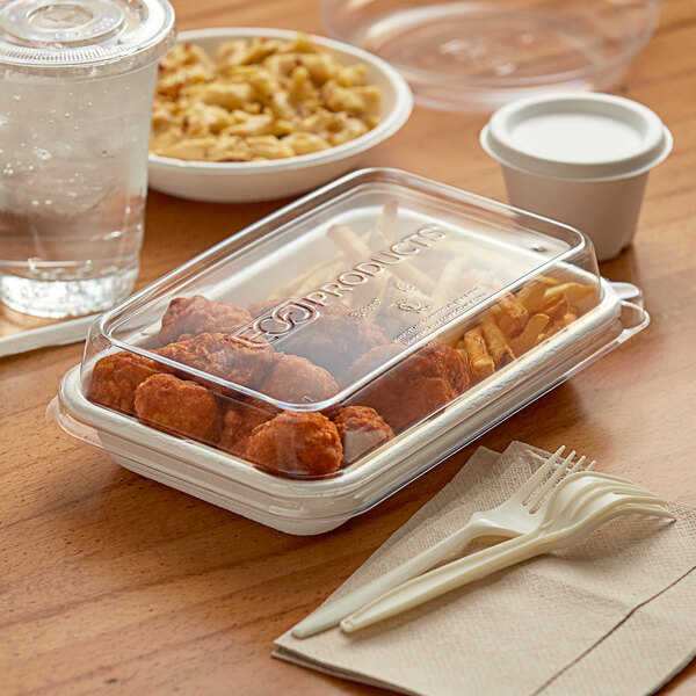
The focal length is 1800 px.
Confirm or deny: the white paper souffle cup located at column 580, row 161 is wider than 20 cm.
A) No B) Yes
A

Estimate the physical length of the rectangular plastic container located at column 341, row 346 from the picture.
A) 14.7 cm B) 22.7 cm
B

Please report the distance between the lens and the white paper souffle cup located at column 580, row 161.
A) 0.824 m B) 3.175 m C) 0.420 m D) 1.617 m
A

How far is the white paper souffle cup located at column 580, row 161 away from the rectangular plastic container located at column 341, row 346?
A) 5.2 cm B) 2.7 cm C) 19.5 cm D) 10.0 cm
C

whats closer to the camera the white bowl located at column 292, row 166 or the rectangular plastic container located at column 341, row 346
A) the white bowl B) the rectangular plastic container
B

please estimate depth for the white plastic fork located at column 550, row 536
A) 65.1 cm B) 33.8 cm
A

